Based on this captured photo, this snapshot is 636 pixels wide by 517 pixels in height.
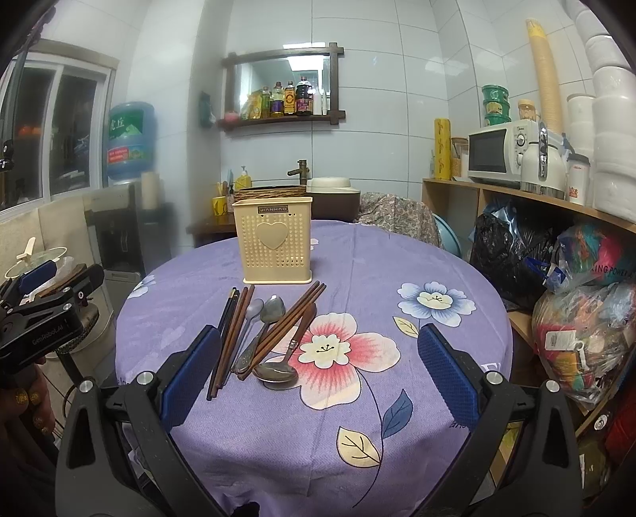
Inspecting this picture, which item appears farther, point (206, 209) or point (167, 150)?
point (206, 209)

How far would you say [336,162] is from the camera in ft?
4.525

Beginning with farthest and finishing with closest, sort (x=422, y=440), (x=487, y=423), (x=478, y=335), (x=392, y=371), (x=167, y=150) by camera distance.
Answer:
(x=167, y=150) > (x=478, y=335) > (x=392, y=371) > (x=422, y=440) > (x=487, y=423)

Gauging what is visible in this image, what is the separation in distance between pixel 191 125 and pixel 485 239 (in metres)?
1.386

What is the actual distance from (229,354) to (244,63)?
168.1 cm

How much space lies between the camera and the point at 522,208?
61.8cm

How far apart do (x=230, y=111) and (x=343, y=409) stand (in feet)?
5.043

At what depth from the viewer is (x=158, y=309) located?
0.351 metres

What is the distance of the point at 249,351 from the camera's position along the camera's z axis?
26.2 cm

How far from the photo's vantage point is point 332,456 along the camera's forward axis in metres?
0.148

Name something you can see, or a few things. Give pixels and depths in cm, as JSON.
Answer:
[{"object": "cream perforated utensil holder", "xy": [274, 242], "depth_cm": 42.7}, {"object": "purple flowered tablecloth", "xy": [357, 417], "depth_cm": 18.6}, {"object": "microwave", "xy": [496, 153], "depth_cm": 74.0}]

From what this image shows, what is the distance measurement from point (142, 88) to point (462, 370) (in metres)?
1.636

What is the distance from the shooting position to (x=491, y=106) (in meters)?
0.752

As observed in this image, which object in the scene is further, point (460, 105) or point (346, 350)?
point (460, 105)

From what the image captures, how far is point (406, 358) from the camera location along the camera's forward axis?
0.849 ft

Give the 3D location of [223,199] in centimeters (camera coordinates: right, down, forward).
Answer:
(-54.3, -32.6, 130.5)

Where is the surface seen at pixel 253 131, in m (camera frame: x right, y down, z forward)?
(-0.404, -0.767, 1.327)

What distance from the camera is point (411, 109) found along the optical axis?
124.3 cm
